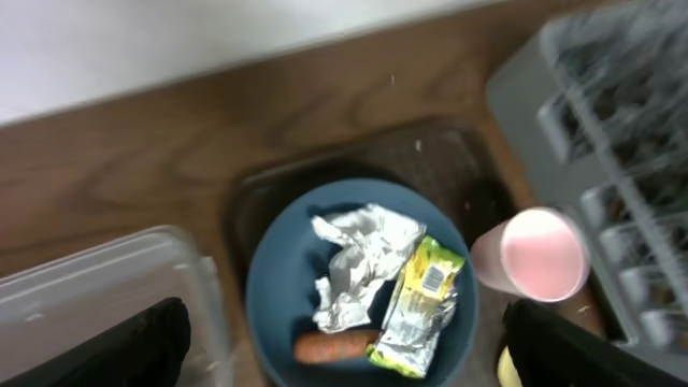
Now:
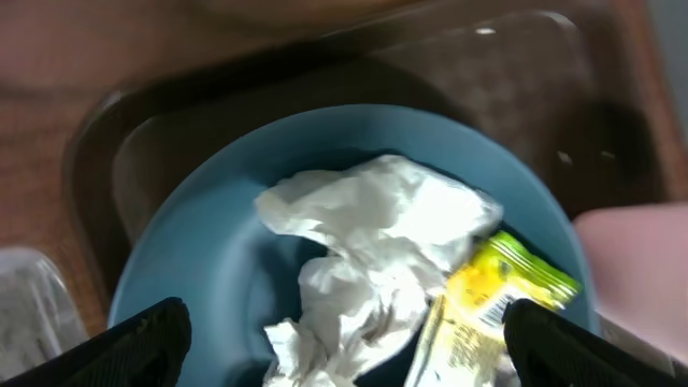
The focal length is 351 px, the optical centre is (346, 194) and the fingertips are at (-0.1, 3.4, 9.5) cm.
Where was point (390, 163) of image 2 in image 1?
[372, 207]
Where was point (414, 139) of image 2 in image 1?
[383, 195]
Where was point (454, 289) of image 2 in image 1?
[408, 269]
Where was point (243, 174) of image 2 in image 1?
[304, 212]
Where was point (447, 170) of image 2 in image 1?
[399, 209]
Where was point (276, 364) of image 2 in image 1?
[320, 303]
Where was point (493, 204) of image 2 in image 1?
[422, 224]
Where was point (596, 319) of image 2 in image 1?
[475, 280]
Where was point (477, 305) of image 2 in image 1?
[420, 277]
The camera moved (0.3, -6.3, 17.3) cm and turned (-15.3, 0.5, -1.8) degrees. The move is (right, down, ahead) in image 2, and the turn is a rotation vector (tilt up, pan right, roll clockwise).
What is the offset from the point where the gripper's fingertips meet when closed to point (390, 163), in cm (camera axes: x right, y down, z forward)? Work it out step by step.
Same point in image 1: (372, 207)
Lens distortion: small
Without the rotation = (372, 207) rotated by (15.3, -0.5, 1.8) degrees = (371, 113)
Parallax in y = 113 − 163 = -50 px
Pixels from centre = 113 − 194 = -81 px
Depth = (focal length × move down − pixels from centre × move ahead) ÷ parallax = (351 × (-6.3) − (-81) × 17.3) ÷ (-50) = (-2211.3 − (-1401.3)) ÷ (-50) = -810 ÷ (-50) = 16.2 cm
Right of the camera = (x − centre x) × depth ÷ focal length = (390 − 346) × 16.2 ÷ 351 = 2.0 cm
Down from the camera = (y − centre y) × depth ÷ focal length = (163 − 194) × 16.2 ÷ 351 = -1.4 cm
Offset = (right, down, depth) − fingertips = (2.0, -1.4, 16.2) − (-0.1, 3.4, 9.5) = (2.1, -4.8, 6.7) cm
Between the fingers? no
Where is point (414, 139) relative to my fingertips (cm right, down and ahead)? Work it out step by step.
Same point in image 1: (383, 195)
Lens distortion: small
Without the rotation = (383, 195) rotated by (15.3, -0.5, 1.8) degrees = (383, 100)
Parallax in y = 100 − 139 = -39 px
Pixels from centre = 100 − 194 = -94 px
Depth = (focal length × move down − pixels from centre × move ahead) ÷ parallax = (351 × (-6.3) − (-94) × 17.3) ÷ (-39) = (-2211.3 − (-1626.2)) ÷ (-39) = -585.1 ÷ (-39) = 15.0 cm
Right of the camera = (x − centre x) × depth ÷ focal length = (414 − 346) × 15.0 ÷ 351 = 2.9 cm
Down from the camera = (y − centre y) × depth ÷ focal length = (139 − 194) × 15.0 ÷ 351 = -2.4 cm
Offset = (right, down, depth) − fingertips = (2.9, -2.4, 15.0) − (-0.1, 3.4, 9.5) = (3.0, -5.8, 5.5) cm
Between the fingers? no
